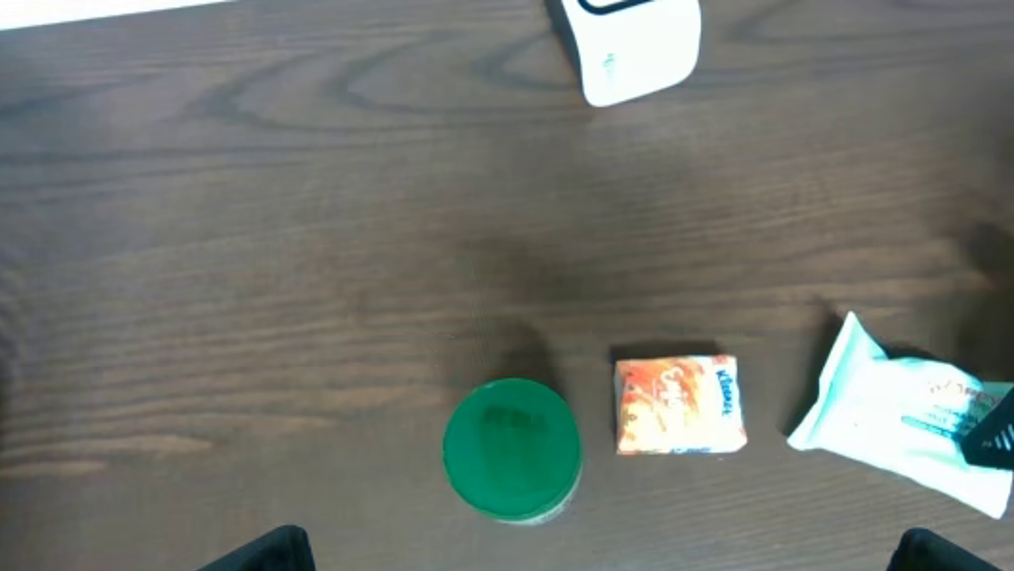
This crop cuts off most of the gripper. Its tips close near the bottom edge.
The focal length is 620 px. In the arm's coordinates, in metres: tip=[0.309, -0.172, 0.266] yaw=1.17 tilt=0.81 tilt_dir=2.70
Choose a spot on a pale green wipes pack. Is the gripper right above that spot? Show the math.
Pale green wipes pack: at (890, 417)
Spot straight below the gripper: (571, 568)
Offset right in the picture ≈ 0.183 m
Offset up in the picture ≈ 0.084 m
Picture right, in the arm's axes = (cos(yaw), sin(yaw)) = (cos(1.17), sin(1.17)) = (0.390, 0.921)
Picture up, in the arm's axes = (-sin(yaw), cos(yaw)) = (-0.921, 0.390)
Move = offset right · picture right + offset up · picture up = 0.183 · (0.390, 0.921) + 0.084 · (-0.921, 0.390) = (-0.006, 0.201) m
New position = tip + move = (0.309, -0.172) + (-0.006, 0.201) = (0.303, 0.029) m
Length of the move = √((-0.006)² + 0.201²) = 0.201 m
Lined up (within 0.02 m)? 0.201 ≥ 0.02, so no
